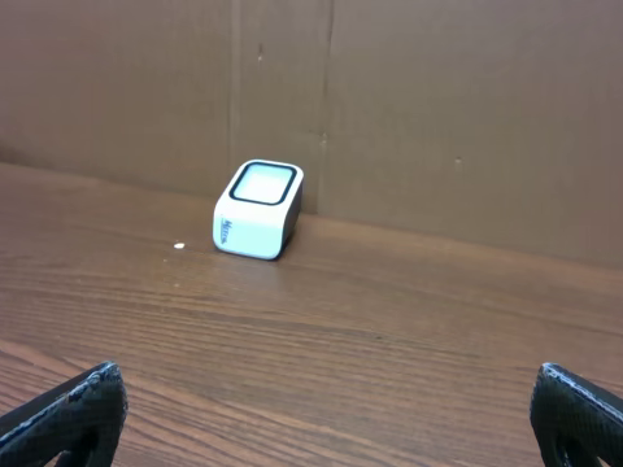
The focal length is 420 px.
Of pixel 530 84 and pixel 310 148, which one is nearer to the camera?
pixel 530 84

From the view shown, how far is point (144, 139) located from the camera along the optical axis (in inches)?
27.69

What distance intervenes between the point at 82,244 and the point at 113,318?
172mm

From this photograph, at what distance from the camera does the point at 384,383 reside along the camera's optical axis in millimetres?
350

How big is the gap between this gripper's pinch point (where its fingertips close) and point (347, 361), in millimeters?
289

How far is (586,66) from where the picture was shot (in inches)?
19.42

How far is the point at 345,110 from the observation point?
1.951 feet

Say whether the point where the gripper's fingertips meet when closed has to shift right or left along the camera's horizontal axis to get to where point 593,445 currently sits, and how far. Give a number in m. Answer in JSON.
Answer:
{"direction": "right", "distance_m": 0.047}

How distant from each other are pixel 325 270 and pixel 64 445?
440 millimetres

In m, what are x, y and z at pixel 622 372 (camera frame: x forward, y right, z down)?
(0.377, 0.289, 0.129)

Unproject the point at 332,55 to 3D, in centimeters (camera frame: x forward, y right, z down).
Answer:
(57.0, 3.0, -24.3)

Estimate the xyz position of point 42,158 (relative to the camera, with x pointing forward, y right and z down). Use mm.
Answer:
(778, -490, -136)

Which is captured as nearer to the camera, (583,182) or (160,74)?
(583,182)

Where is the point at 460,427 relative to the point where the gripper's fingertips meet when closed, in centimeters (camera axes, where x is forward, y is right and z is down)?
(21.8, 10.9, 11.2)

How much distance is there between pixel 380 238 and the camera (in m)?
0.60

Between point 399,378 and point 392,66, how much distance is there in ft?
1.31

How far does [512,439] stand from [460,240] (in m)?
0.35

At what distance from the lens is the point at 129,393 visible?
0.32 meters

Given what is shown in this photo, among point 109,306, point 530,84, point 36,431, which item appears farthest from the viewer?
point 530,84

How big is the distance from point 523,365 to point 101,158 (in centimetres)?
71.2

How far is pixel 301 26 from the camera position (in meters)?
0.57

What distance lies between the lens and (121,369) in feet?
1.14

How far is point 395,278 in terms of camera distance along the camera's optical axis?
507 mm

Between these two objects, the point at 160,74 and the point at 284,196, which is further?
the point at 160,74

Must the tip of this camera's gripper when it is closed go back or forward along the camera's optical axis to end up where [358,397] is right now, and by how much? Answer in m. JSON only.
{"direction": "forward", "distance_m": 0.239}

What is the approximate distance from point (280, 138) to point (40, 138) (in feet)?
1.49

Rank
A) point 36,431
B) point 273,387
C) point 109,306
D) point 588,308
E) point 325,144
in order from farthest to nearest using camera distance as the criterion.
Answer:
point 325,144 → point 588,308 → point 109,306 → point 273,387 → point 36,431
